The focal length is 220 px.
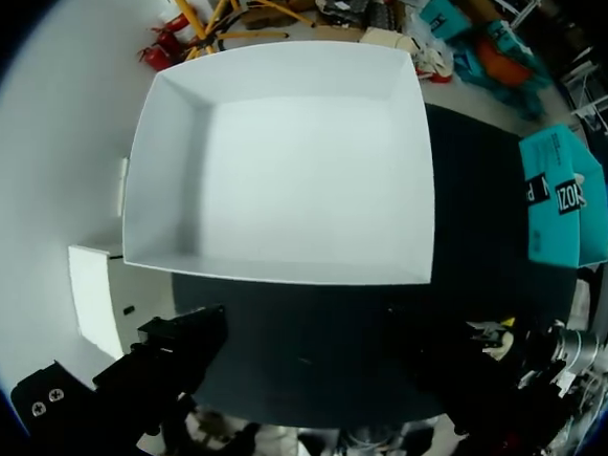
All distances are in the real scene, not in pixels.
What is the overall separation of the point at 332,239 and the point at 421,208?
0.15 metres

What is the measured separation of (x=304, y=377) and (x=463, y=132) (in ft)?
1.86

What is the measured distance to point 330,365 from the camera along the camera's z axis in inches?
13.31

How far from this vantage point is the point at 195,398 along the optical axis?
361 millimetres

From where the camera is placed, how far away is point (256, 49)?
222 mm

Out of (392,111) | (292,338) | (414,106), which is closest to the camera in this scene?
(414,106)

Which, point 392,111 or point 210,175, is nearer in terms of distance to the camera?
point 392,111

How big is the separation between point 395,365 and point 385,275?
226mm

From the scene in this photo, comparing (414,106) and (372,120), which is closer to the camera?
(414,106)

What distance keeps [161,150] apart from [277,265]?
0.875 feet

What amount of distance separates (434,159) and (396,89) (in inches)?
5.59

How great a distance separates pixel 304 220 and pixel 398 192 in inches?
5.97

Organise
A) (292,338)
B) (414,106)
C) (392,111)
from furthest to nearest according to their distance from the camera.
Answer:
(292,338) > (392,111) > (414,106)

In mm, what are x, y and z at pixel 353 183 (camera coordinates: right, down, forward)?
(78, -70, 342)

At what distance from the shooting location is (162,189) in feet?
1.01

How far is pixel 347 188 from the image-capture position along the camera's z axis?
1.123 feet

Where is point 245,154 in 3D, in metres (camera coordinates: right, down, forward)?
(-0.100, -0.126, 0.356)

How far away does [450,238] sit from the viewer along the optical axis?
1.074 feet

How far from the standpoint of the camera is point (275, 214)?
0.35m

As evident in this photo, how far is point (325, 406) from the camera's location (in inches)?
13.24

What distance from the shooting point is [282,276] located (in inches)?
9.35

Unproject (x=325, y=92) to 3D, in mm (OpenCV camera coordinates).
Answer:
(38, -236, 333)
